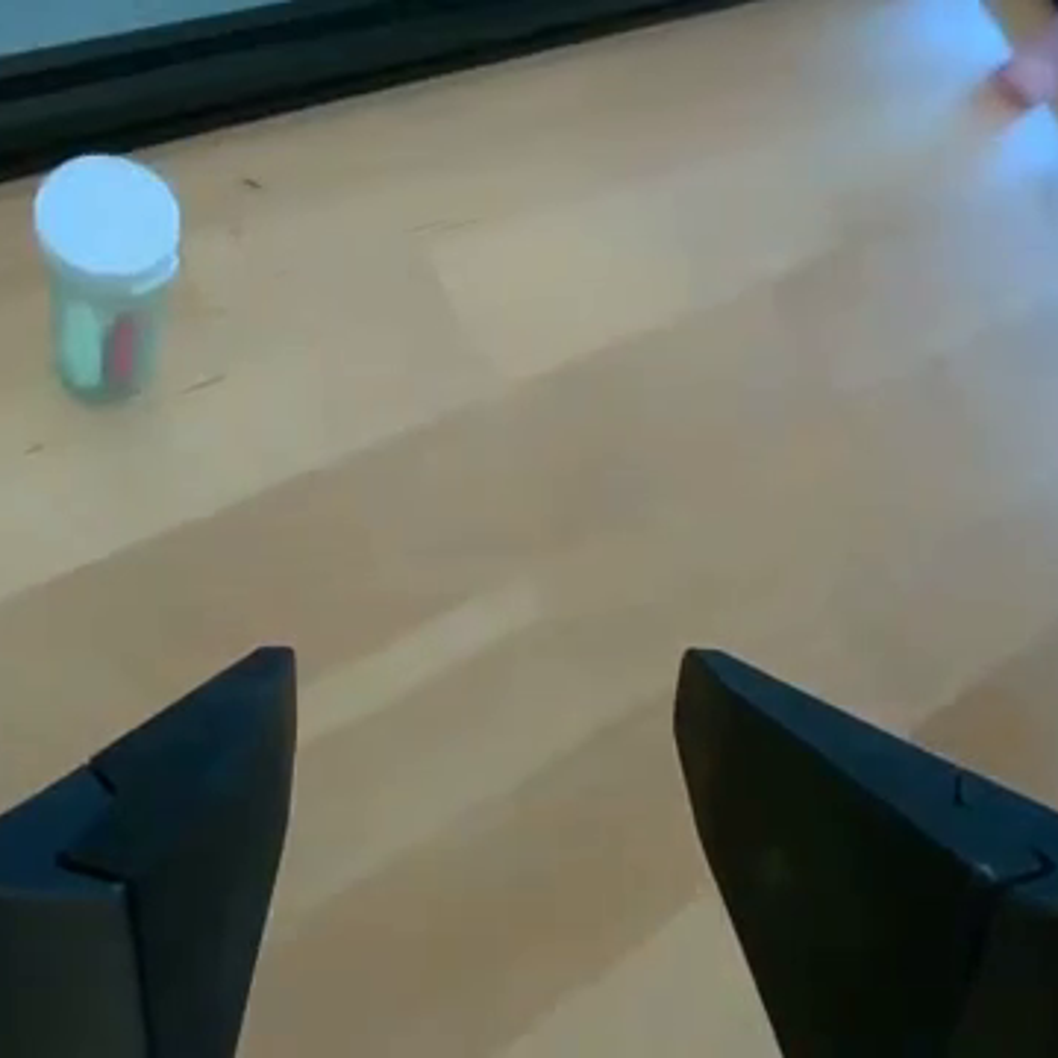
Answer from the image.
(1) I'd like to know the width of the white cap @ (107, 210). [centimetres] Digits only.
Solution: 2.6
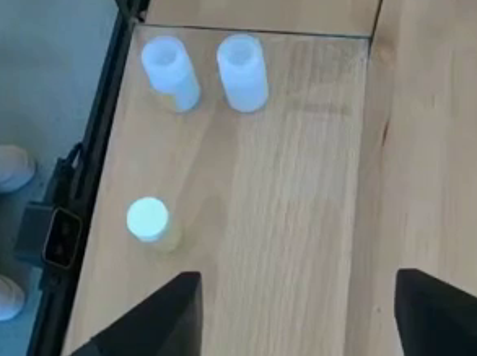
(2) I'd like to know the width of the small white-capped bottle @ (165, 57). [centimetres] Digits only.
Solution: 3.1
